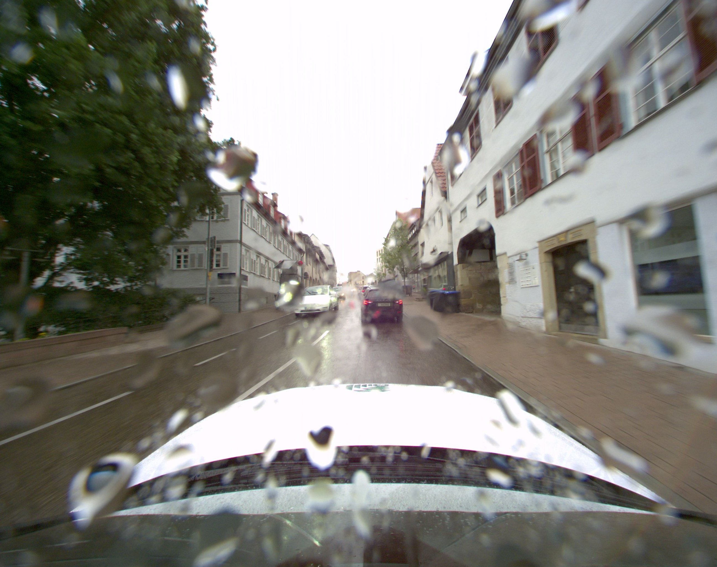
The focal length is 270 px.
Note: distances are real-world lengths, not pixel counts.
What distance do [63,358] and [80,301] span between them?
4687 millimetres

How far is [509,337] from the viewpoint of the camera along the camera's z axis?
6.90 meters

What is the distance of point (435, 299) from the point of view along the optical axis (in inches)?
591

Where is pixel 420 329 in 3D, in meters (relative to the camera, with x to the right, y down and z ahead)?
(1.89, 1.58, 8.98)

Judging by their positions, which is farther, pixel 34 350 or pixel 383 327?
pixel 383 327

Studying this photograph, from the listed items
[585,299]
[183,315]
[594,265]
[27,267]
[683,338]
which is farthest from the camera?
[183,315]

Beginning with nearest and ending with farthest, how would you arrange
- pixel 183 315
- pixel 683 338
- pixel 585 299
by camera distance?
pixel 683 338 < pixel 585 299 < pixel 183 315

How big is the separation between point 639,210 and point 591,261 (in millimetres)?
1336

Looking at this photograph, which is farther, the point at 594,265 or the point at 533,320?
the point at 533,320

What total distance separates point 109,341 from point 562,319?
11985 millimetres

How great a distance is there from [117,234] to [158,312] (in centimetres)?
359

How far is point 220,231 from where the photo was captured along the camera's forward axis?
15973 millimetres

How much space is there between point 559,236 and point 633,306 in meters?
2.27

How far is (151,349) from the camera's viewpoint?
7080 mm

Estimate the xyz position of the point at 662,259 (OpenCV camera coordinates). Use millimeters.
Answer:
(5059, -375, 4533)

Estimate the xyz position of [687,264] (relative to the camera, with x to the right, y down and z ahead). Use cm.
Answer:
(505, -27, 419)

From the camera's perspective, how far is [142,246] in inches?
383

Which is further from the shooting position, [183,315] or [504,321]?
[183,315]

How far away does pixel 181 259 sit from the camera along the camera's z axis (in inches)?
724

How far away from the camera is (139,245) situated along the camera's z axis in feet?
31.9

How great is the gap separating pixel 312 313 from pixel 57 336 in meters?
8.94

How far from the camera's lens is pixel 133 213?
952 cm

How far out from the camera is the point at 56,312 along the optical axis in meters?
8.89
